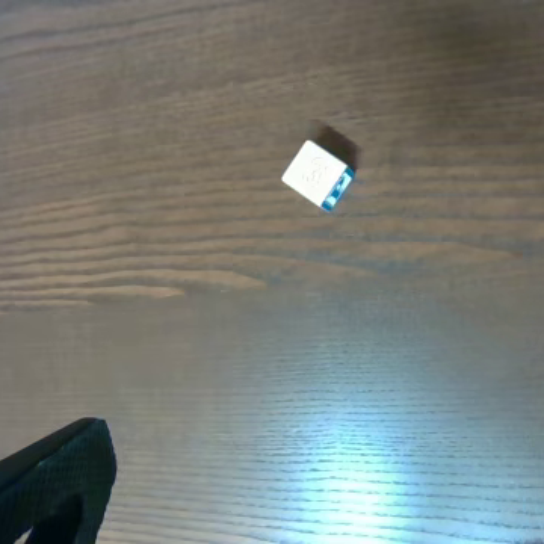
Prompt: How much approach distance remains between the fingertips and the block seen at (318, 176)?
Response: 8.7 inches.

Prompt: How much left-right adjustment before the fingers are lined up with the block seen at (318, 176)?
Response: 0.3 inches to the left.

